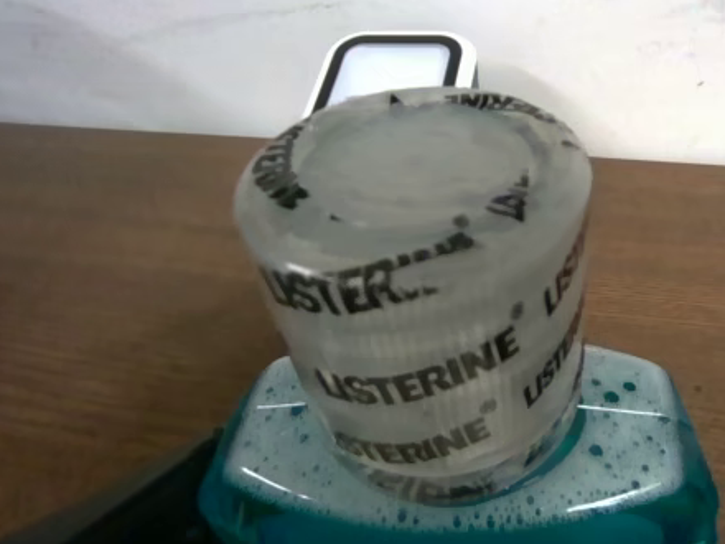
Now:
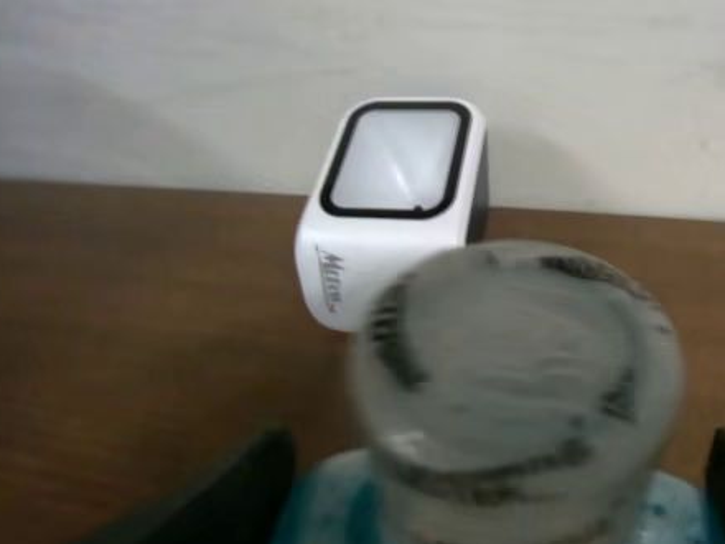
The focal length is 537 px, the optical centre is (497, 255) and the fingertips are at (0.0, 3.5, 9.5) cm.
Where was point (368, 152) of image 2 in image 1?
[356, 85]
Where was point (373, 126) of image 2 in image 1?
[361, 60]
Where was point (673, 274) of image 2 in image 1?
[662, 215]
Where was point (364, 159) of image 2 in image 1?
[352, 92]
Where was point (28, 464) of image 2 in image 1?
[19, 395]
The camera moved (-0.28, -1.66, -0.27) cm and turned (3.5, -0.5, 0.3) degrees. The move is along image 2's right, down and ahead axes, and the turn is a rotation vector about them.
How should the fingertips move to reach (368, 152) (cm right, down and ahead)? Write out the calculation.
Match in image 1: (356, 85)
Lens distortion: small
With the camera's turn undone = (356, 85) rotated by (-3.5, 0.5, -0.3) degrees = (363, 121)
Shift in y = 121 − 152 = -31 px
Pixels from centre = 121 − 255 = -134 px
Depth = (focal length × move down − pixels from centre × move ahead) / shift = (537 × (-1.66) − (-134) × (-0.27)) / (-31) = (-891.42 − 36.18) / (-31) = -927.6 / (-31) = 29.9 cm
Right of the camera = (x − centre x) × depth / focal length = (368 − 497) × 29.9 / 537 = -7.2 cm
Down from the camera = (y − centre y) × depth / focal length = (152 − 255) × 29.9 / 537 = -5.7 cm
From the fingertips = (right, down, depth) − fingertips = (-7.2, -5.7, 29.9) − (0.0, 3.5, 9.5) = (-7.2, -9.2, 20.4) cm
Between the fingers? no
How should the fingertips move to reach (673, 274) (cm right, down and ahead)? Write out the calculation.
Match in image 1: (662, 215)
Lens distortion: small
With the camera's turn undone = (662, 215) rotated by (-3.5, 0.5, -0.3) degrees = (667, 247)
Shift in y = 247 − 274 = -27 px
Pixels from centre = 247 − 255 = -8 px
Depth = (focal length × move down − pixels from centre × move ahead) / shift = (537 × (-1.66) − (-8) × (-0.27)) / (-27) = (-891.42 − 2.16) / (-27) = -893.58 / (-27) = 33.1 cm
Right of the camera = (x − centre x) × depth / focal length = (673 − 497) × 33.1 / 537 = 10.8 cm
Down from the camera = (y − centre y) × depth / focal length = (274 − 255) × 33.1 / 537 = 1.2 cm
From the fingertips = (right, down, depth) − fingertips = (10.8, 1.2, 33.1) − (0.0, 3.5, 9.5) = (10.8, -2.3, 23.6) cm
Between the fingers? no
